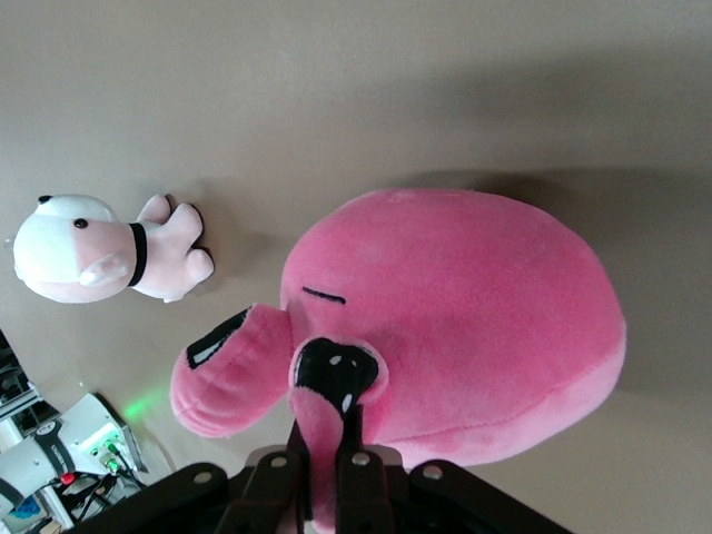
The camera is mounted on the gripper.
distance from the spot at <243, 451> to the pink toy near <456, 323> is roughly 64.5 centimetres
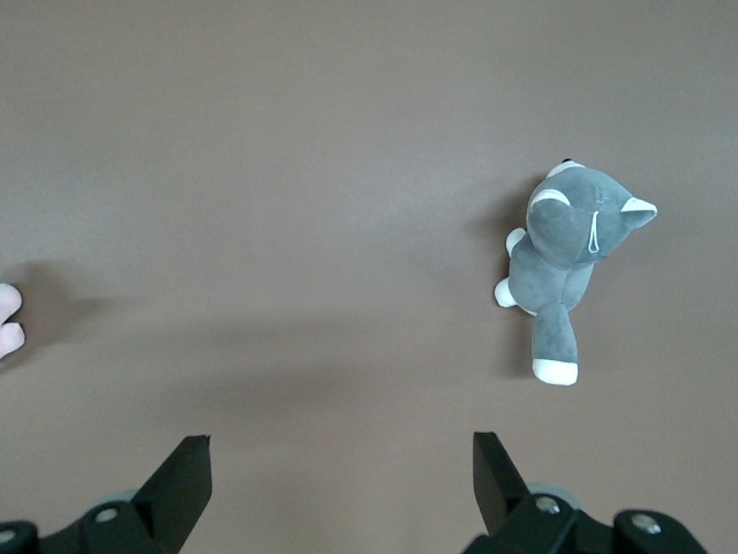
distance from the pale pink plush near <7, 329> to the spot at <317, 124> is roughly 50.9 centimetres
